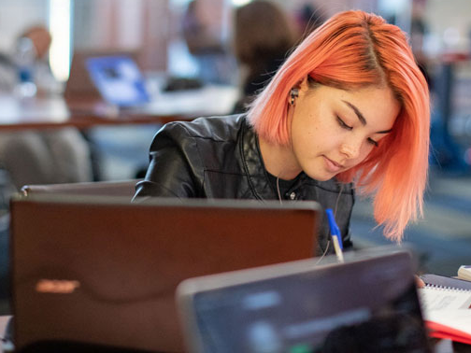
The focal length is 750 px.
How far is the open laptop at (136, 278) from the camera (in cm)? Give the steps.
Edge pixels: (9, 244), (315, 251)
True size ≈ 34.6 cm
Size in the image = √((315 - 9)² + (251 - 244)²) = 306 px
Distance from the camera = focal length × true size / size in the image = 750 × 34.6 / 306 = 84.8 cm
